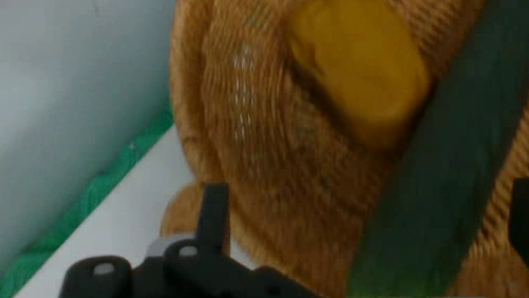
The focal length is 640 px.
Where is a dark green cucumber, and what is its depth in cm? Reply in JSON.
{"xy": [422, 227], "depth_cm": 24.7}
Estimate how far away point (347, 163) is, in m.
0.34
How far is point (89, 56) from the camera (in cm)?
53.5
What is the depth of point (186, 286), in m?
0.13
